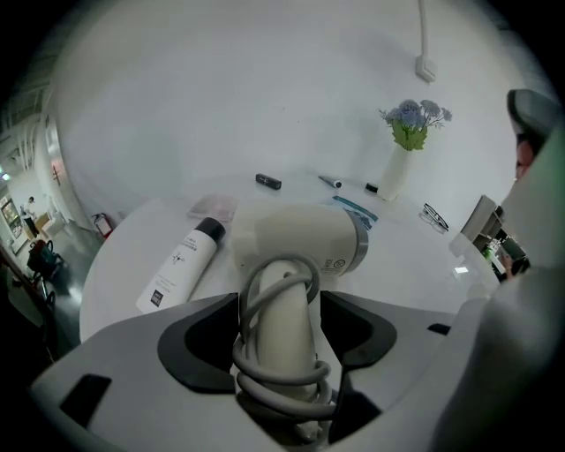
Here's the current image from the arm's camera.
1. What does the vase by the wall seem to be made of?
It looks like smooth white ceramic, though it could be plastic.
2. Is the white bottle seen at x=181, y=262 more remote from the camera than the hair dryer seen at x=296, y=240? Answer yes or no.
yes
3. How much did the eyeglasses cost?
Can't tell from the photo.
4. Of the spot at x=324, y=170 and the spot at x=260, y=108, which has the smaller depth?
spot at x=260, y=108
5. From the camera's point of view, which is nearer: the spot at x=381, y=271 or the spot at x=305, y=222?
spot at x=305, y=222
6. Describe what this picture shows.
A gripper is around the cord-wrapped handle of a white hair dryer on a white table, with a bottle, glasses, a vase of flowers and some other small items nearby.
